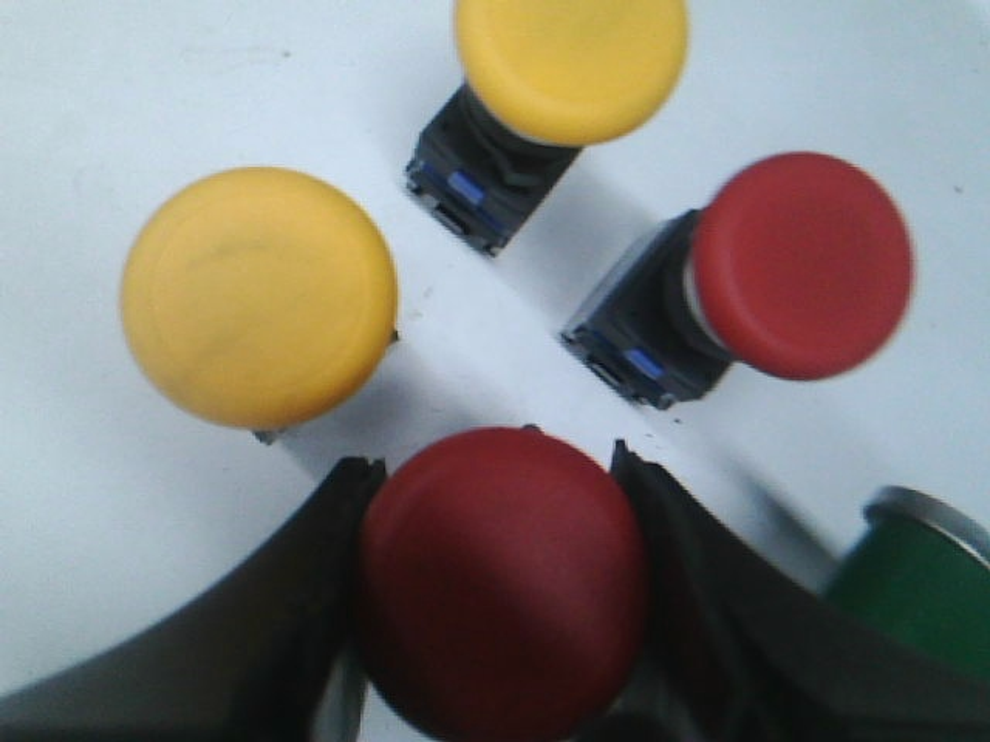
If this photo were flipped horizontally, left to right, would the red button @ (802,243) be on the left or right side of the yellow button @ (259,294)? Answer: left
If the camera were level and pointing due north, would the red button @ (802,243) be toward the east or west? Answer: east
Would the test x < width / 2 evaluate to true for the yellow button @ (259,294)? Answer: yes
